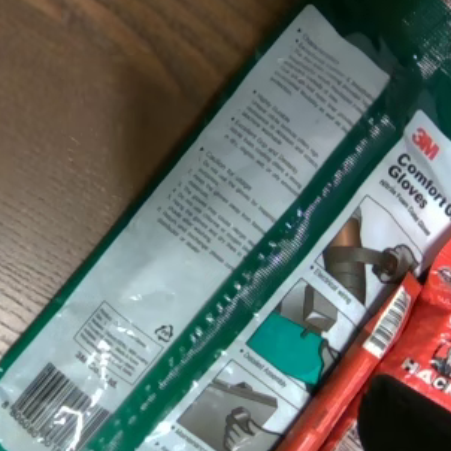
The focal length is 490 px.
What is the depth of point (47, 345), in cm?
21.6
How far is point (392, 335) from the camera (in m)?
0.219
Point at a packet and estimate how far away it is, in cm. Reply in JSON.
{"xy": [387, 124], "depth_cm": 21.5}
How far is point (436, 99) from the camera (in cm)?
21.7
